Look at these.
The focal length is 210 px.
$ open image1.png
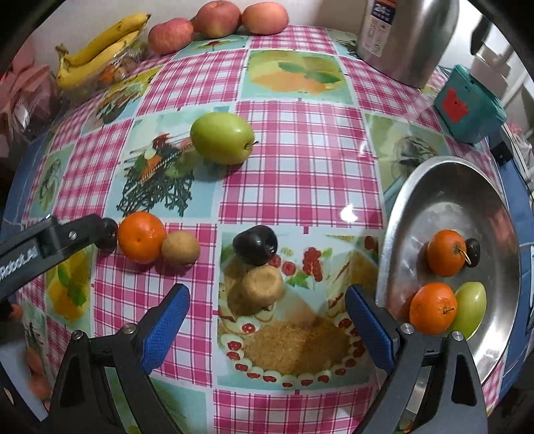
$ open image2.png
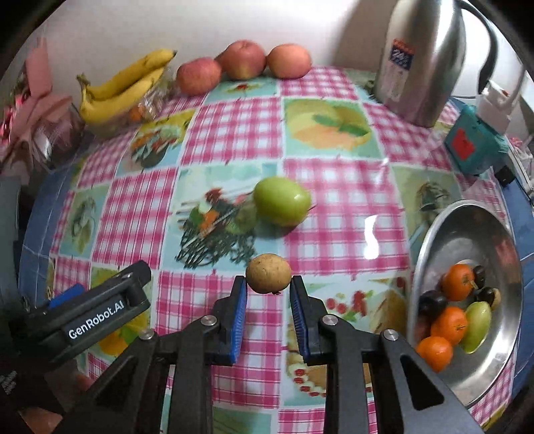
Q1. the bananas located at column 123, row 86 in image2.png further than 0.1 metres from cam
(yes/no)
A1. yes

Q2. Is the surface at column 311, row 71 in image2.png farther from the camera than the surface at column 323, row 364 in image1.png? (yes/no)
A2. yes

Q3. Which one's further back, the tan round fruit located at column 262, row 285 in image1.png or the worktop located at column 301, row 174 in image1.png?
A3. worktop

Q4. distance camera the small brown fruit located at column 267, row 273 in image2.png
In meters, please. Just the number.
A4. 0.111

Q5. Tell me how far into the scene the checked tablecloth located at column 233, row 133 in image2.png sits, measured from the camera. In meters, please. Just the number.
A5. 0.227

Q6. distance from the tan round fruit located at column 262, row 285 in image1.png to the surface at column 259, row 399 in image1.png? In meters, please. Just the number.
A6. 0.090

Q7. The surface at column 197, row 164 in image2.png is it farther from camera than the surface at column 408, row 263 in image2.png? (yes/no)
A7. yes

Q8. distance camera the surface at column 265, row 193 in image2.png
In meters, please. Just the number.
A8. 0.160

